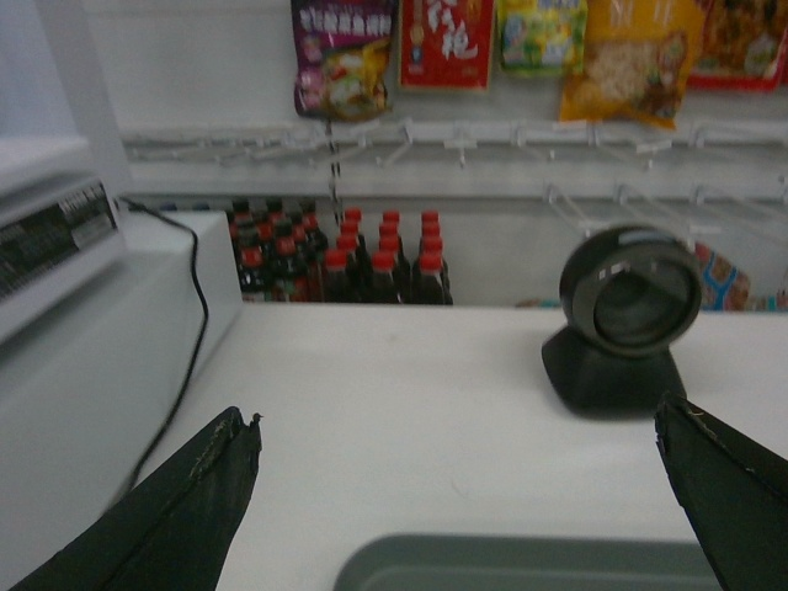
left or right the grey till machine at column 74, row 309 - Left.
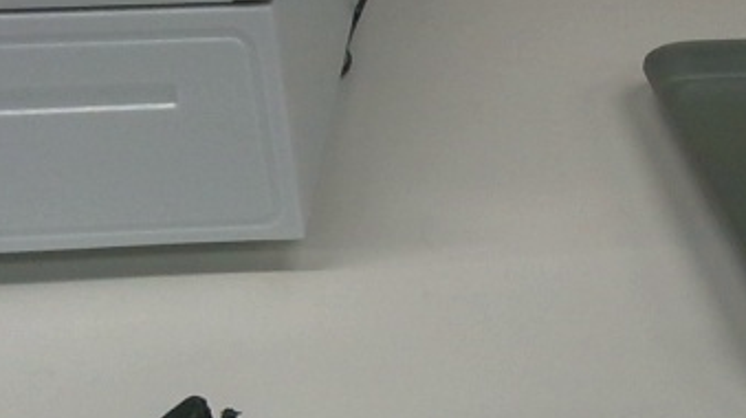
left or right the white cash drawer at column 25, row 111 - Left.
